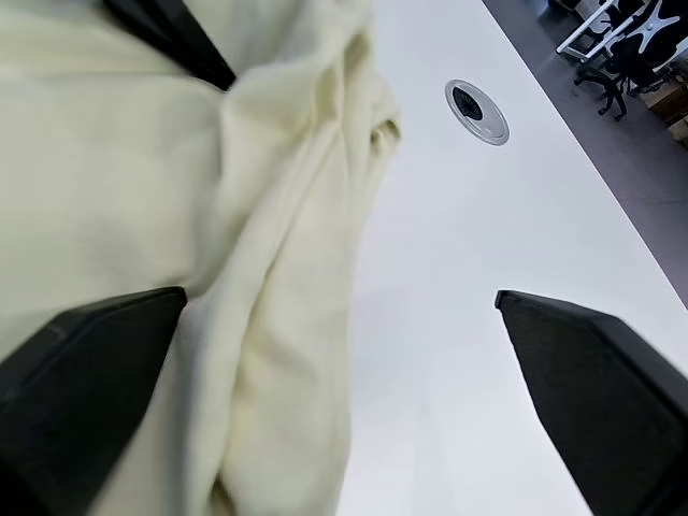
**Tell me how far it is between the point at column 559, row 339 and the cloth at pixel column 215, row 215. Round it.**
Roughly 0.10 metres.

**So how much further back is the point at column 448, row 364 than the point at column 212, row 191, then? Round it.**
0.04 metres, approximately.

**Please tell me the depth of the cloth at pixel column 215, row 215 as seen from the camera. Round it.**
Around 0.10 metres.

